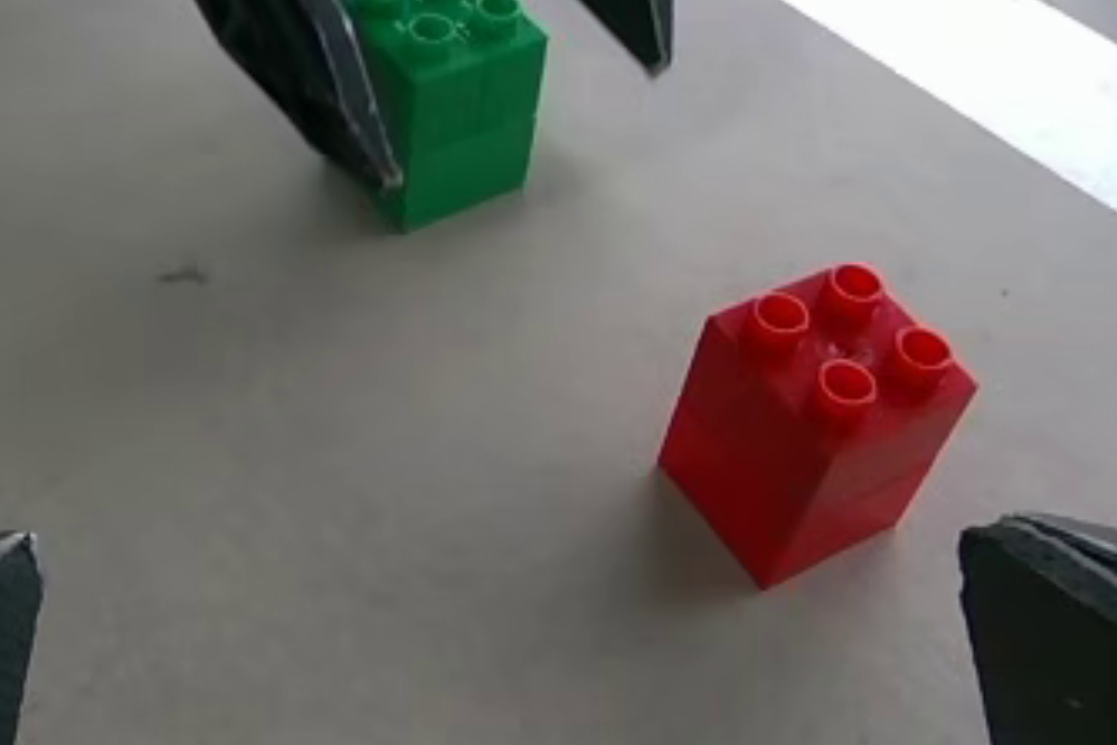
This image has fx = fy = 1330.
The red cube at (820, 407) measures 2 inches across.
The red cube at (820, 407) has a depth from the camera of 7 inches.
